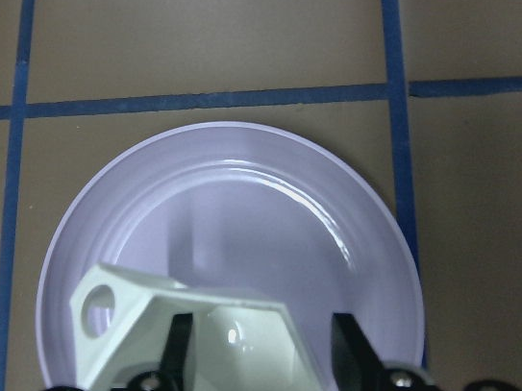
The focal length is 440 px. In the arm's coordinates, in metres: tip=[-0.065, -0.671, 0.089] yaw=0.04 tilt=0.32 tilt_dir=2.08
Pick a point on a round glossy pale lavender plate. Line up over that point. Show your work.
Round glossy pale lavender plate: at (225, 204)
Going straight down, the gripper lands at: (272, 321)
Gap right in the image ~ -0.029 m
Gap up in the image ~ 0.055 m
Image right, in the arm's axes = (cos(yaw), sin(yaw)) = (cos(0.04), sin(0.04)) = (0.999, 0.040)
Image up, in the arm's axes = (-sin(yaw), cos(yaw)) = (-0.040, 0.999)
Move = gap right * image right + gap up * image up = -0.029 * (0.999, 0.040) + 0.055 * (-0.040, 0.999) = (-0.031, 0.054) m
Target = tip + move = (-0.065, -0.671) + (-0.031, 0.054) = (-0.096, -0.617) m
Distance to move = sqrt((-0.031)**2 + 0.054**2) = 0.062 m
Lined up already (within 0.02 m)? 0.062 >= 0.02, so no
